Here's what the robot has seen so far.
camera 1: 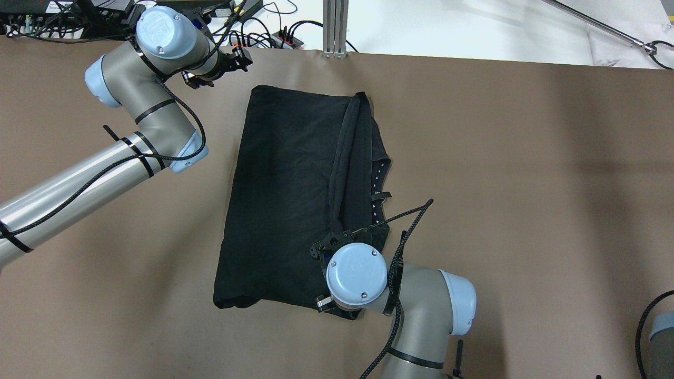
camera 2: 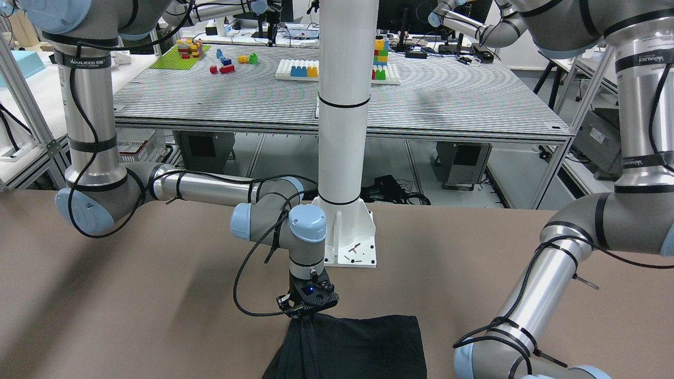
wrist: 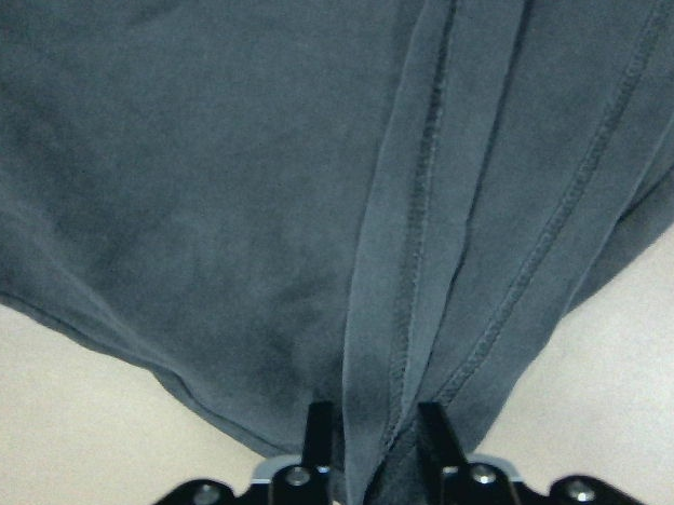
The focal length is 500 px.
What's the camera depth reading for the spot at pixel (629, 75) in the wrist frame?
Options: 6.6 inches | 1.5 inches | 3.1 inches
6.6 inches
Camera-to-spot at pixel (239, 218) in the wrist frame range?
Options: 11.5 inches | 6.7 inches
6.7 inches
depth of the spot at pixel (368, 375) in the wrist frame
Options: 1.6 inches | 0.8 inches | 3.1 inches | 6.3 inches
6.3 inches
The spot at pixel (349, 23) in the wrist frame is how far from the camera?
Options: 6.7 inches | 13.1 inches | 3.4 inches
6.7 inches
